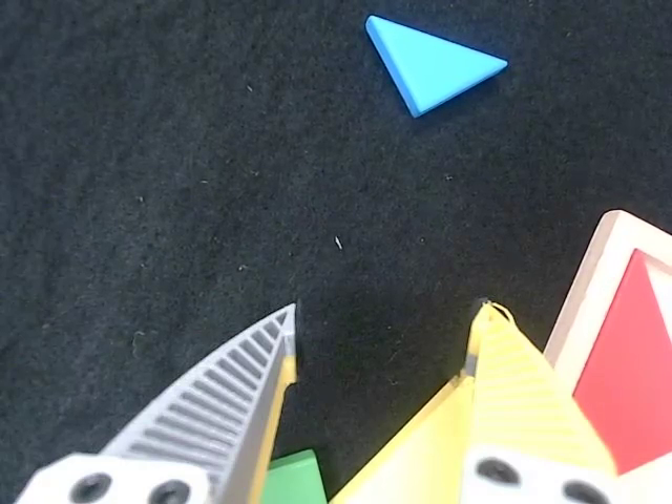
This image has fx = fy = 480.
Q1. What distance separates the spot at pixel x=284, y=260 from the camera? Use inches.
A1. About 5.9 in.

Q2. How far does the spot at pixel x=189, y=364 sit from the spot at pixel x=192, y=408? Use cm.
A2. About 5.9 cm.

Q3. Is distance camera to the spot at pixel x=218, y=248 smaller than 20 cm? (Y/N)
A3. Y.

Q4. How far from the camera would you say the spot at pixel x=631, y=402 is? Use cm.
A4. About 15.4 cm.

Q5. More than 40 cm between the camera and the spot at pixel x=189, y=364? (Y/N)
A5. N.

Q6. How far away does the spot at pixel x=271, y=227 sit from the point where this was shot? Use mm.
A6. About 151 mm.

